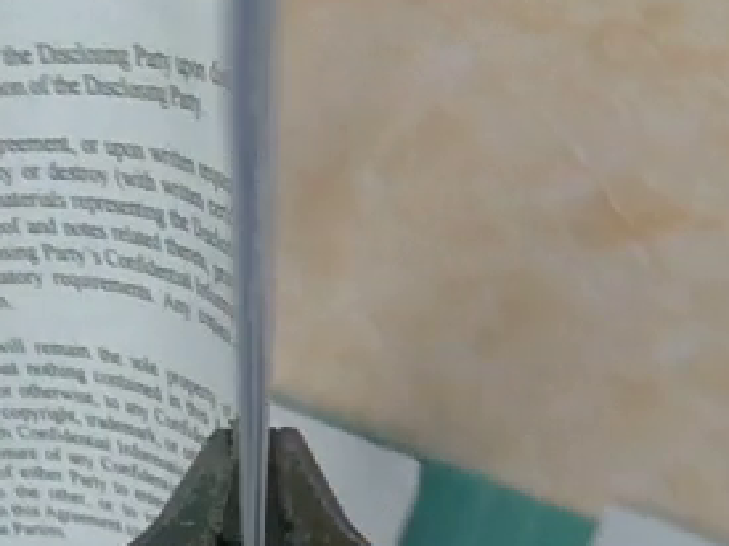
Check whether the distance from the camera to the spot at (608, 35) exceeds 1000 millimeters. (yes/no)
no
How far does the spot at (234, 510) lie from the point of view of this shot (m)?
roughly 0.109 meters
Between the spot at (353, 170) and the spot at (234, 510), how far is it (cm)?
roughly 43.2 centimeters
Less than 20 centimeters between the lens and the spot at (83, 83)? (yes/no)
yes
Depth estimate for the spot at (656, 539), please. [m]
roughly 0.452 meters
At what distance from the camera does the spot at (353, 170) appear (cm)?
roughly 53.6 centimeters
